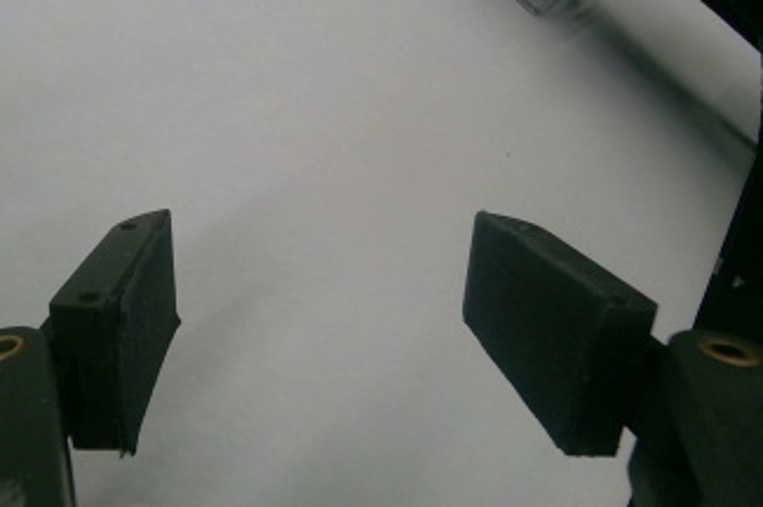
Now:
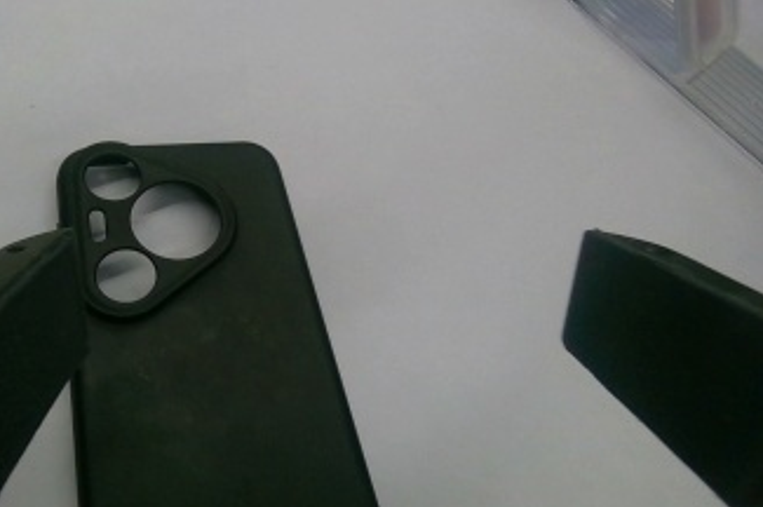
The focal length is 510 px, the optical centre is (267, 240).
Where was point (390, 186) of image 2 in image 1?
out of view
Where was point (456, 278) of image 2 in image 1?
out of view
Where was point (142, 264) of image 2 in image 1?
out of view
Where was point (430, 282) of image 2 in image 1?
out of view
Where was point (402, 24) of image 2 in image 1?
out of view
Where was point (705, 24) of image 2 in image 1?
out of view
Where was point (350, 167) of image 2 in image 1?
out of view
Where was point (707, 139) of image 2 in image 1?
out of view
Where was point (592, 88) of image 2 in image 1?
out of view
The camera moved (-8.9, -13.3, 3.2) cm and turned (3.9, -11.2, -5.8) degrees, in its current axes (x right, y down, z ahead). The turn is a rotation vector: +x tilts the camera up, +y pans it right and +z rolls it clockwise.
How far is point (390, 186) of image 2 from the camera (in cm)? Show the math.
Match in image 1: out of view, so can't triangulate
Depth by eye ≈ 21.0 cm
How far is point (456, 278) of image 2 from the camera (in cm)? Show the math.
Match in image 1: out of view, so can't triangulate
Depth by eye ≈ 19.5 cm
